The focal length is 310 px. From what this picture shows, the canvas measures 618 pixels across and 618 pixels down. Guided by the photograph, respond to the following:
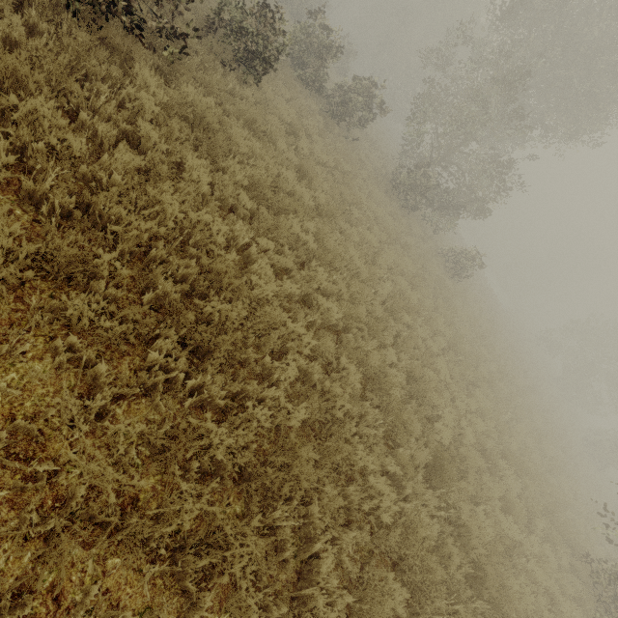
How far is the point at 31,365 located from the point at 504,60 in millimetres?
21179

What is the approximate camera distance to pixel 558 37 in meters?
14.9

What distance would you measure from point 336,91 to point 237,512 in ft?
62.3

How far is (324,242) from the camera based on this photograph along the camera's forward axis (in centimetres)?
786

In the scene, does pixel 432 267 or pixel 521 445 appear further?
pixel 432 267

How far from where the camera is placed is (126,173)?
451cm

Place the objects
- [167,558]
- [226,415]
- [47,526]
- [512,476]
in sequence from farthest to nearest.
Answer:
[512,476]
[226,415]
[167,558]
[47,526]

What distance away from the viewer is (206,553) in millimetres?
3018

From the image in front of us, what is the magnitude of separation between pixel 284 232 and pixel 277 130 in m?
4.44

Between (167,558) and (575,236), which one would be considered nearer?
(167,558)

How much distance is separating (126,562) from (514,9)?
23152mm

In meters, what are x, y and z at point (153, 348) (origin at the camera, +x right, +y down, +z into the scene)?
(-1.75, 0.44, 3.47)

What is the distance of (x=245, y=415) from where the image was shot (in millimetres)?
3863

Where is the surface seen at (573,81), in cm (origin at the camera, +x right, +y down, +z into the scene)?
(1307, -1125, 1529)

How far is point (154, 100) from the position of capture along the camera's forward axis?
17.6ft

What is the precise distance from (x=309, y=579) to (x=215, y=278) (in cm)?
388

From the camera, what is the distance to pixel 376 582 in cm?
376

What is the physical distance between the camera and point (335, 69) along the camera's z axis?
27.8 metres

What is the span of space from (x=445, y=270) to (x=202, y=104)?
1685 centimetres

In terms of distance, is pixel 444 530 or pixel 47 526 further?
pixel 444 530

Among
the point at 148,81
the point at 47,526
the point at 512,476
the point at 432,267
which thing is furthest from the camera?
the point at 432,267
